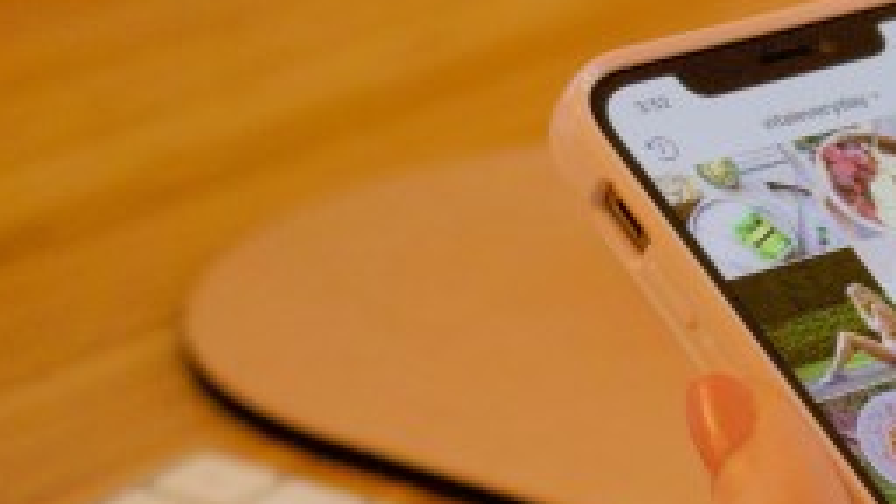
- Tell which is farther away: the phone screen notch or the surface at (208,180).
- the surface at (208,180)
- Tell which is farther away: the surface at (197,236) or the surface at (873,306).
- the surface at (197,236)
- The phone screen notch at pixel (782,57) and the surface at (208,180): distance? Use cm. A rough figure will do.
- 23 cm
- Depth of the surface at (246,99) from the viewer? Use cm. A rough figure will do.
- 91 cm
